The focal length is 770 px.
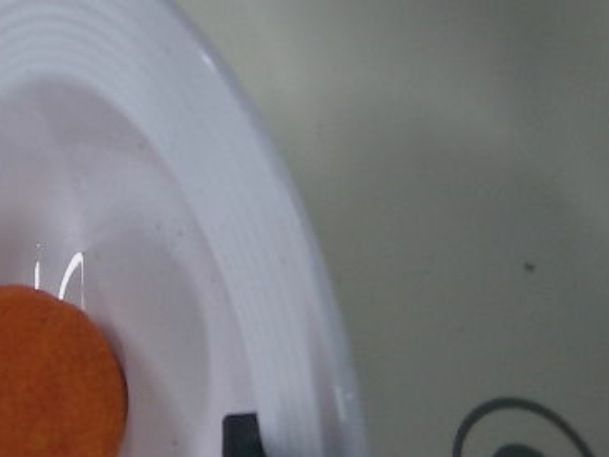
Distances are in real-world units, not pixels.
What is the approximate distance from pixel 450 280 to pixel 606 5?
0.213ft

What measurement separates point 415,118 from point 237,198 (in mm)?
67

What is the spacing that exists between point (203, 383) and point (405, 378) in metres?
0.049

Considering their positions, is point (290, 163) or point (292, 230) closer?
point (292, 230)

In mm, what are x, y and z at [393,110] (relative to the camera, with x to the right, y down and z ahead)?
(21, -28, 182)

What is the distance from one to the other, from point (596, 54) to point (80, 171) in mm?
129

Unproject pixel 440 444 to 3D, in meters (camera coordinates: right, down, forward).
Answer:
(0.031, 0.049, 0.182)

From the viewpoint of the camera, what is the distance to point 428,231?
7.00 inches

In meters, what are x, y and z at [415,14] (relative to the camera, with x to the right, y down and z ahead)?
(0.025, -0.049, 0.175)

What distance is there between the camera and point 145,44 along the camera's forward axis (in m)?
0.133

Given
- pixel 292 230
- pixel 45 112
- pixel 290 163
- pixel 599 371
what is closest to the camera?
pixel 292 230

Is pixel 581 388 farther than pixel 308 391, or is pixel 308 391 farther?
pixel 581 388

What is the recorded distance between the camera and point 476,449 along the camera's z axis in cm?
17.5

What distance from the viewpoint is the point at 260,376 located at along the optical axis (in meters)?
0.128

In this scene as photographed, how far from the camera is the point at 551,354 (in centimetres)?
16.0

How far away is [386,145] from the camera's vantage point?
0.606 ft

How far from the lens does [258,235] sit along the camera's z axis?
0.122m

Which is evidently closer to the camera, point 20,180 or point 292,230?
point 292,230

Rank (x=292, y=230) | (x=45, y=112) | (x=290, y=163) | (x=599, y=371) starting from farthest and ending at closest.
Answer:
(x=290, y=163) → (x=45, y=112) → (x=599, y=371) → (x=292, y=230)

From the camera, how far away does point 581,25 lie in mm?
148

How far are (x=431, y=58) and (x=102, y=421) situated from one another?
12.7cm

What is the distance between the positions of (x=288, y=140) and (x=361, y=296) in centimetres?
4.7

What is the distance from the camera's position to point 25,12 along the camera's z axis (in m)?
0.163
